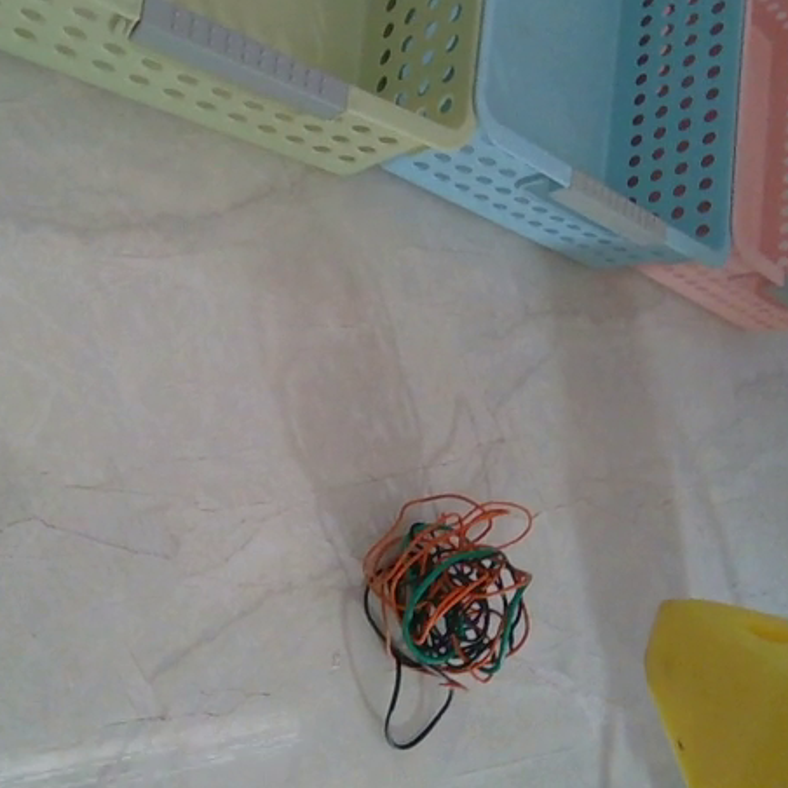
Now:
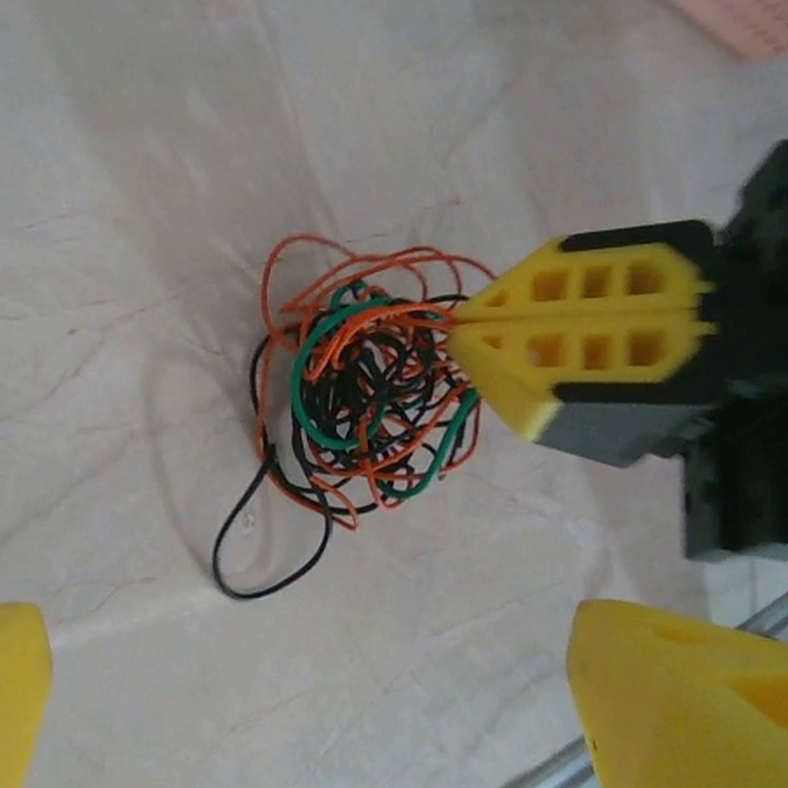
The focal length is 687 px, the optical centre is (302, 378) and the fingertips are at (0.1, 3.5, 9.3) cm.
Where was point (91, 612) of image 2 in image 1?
[229, 712]
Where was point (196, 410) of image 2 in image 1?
[311, 578]
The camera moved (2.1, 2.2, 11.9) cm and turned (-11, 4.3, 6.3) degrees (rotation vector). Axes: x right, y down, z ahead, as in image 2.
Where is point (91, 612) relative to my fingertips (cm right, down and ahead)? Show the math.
In image 1: (229, 712)
Lens distortion: small
Corrected for the turn = (229, 712) rotated by (11, -4.3, -6.3) degrees = (211, 572)
Parallax in x = 211 - 91 = 120 px
Pixels from centre = 211 - 302 = -91 px
Depth = (focal length * move right - pixels from centre * move ahead) / parallax = (687 * 2.1 - (-91) * 11.9) / 120 = (1442.7 - (-1082.9)) / 120 = 2525.6 / 120 = 21.0 cm
Right of the camera = (x - centre x) * depth / focal length = (91 - 302) * 21.0 / 687 = -6.4 cm
Down from the camera = (y - centre y) * depth / focal length = (612 - 378) * 21.0 / 687 = 7.2 cm
Offset = (right, down, depth) - fingertips = (-6.4, 7.2, 21.0) - (0.1, 3.5, 9.3) = (-6.5, 3.7, 11.7) cm
Would closing now pinch that exact spot? no
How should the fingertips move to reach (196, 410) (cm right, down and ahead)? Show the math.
In image 1: (311, 578)
Lens distortion: small
Corrected for the turn = (311, 578) rotated by (11, -4.3, -6.3) degrees = (274, 442)
Parallax in x = 274 - 196 = 78 px
Pixels from centre = 274 - 302 = -28 px
Depth = (focal length * move right - pixels from centre * move ahead) / parallax = (687 * 2.1 - (-28) * 11.9) / 78 = (1442.7 - (-333.2)) / 78 = 1775.9 / 78 = 22.8 cm
Right of the camera = (x - centre x) * depth / focal length = (196 - 302) * 22.8 / 687 = -3.5 cm
Down from the camera = (y - centre y) * depth / focal length = (410 - 378) * 22.8 / 687 = 1.1 cm
Offset = (right, down, depth) - fingertips = (-3.5, 1.1, 22.8) - (0.1, 3.5, 9.3) = (-3.6, -2.4, 13.5) cm
Would closing now pinch that exact spot? no
